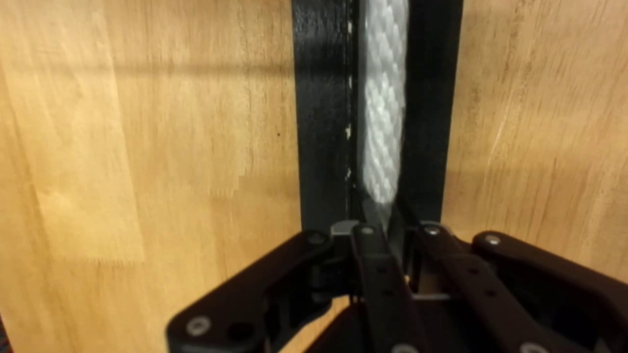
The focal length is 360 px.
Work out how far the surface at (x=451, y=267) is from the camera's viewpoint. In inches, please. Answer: 3.9 in
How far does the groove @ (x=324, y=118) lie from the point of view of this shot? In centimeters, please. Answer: 16.1 cm
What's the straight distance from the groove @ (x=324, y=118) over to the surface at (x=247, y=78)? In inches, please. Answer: 3.1 in
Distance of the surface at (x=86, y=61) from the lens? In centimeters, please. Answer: 22.5 cm
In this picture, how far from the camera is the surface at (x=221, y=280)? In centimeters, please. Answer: 27.1 cm
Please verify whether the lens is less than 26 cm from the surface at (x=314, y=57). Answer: yes
